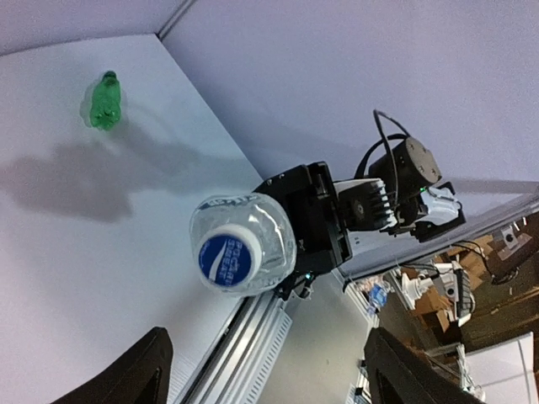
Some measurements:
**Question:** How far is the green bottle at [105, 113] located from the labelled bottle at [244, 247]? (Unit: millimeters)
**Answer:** 457 millimeters

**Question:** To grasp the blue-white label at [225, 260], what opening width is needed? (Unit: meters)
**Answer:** 0.024 meters

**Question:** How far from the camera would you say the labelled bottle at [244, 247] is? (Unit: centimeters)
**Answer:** 12.6 centimeters

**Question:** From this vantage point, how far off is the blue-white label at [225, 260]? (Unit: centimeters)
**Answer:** 12.6 centimeters

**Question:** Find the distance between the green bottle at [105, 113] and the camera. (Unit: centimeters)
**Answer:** 44.4 centimeters

